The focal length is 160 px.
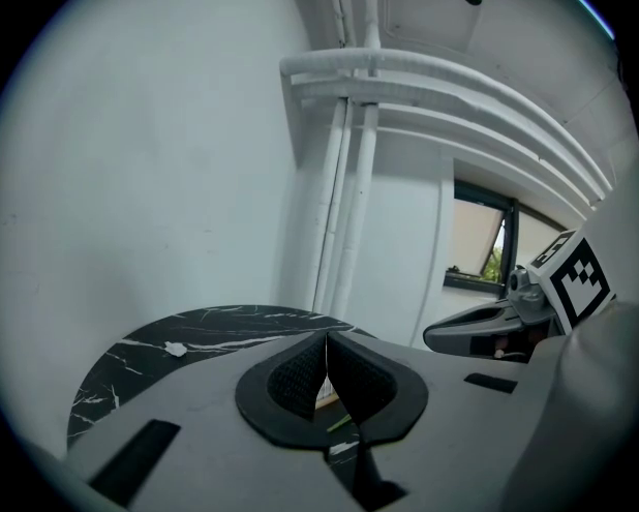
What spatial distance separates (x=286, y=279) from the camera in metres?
1.054

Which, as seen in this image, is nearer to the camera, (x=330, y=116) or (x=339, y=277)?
(x=339, y=277)

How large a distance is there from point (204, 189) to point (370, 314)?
1079mm

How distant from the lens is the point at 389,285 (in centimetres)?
93.3

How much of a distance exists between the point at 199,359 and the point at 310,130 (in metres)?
1.376

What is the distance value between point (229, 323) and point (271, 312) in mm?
168

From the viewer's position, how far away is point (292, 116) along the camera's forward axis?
0.788 metres

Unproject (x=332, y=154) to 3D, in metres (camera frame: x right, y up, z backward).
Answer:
(0.071, 0.563, -0.776)

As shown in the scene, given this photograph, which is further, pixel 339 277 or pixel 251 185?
pixel 339 277

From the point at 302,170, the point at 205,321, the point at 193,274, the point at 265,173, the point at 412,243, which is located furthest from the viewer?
the point at 302,170

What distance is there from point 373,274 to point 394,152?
32.81 inches

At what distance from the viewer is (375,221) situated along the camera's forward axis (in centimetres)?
92.8

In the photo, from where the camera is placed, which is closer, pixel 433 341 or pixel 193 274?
pixel 433 341

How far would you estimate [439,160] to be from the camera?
805 mm

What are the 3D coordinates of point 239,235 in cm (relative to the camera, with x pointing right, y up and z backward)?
(-35.2, 9.1, -64.1)

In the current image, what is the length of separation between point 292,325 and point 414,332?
2.932 ft

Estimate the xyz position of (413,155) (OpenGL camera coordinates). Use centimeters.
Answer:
(62.9, 67.8, -85.3)

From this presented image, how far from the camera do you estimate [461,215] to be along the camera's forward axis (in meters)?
1.127

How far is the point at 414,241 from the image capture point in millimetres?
894

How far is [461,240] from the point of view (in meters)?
1.192

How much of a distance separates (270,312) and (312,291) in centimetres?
30.6

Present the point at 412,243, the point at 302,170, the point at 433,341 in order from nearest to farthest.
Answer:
the point at 433,341 → the point at 412,243 → the point at 302,170

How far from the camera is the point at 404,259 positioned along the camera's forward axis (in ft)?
2.987
